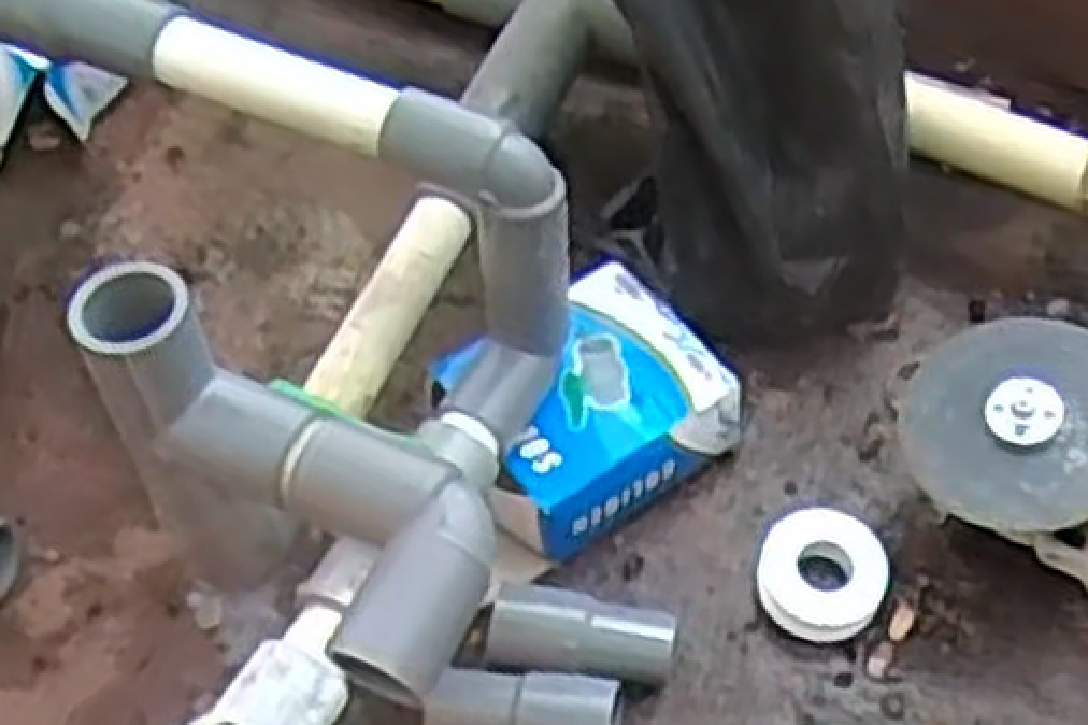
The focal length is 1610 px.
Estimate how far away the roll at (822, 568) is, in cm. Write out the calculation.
Edges: (822, 505), (822, 647)
Physical size ≈ 5.8 cm
Size in the image = 647 − 505 = 142 px
Distance = focal length × physical size ÷ size in the image = 1610 × 5.8 ÷ 142 = 65.8 cm
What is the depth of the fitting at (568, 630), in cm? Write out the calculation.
Edges: (485, 623), (676, 647)
Physical size ≈ 7.7 cm
Size in the image = √((676 − 485)² + (647 − 623)²) = 193 px
Distance = focal length × physical size ÷ size in the image = 1610 × 7.7 ÷ 193 = 64.2 cm
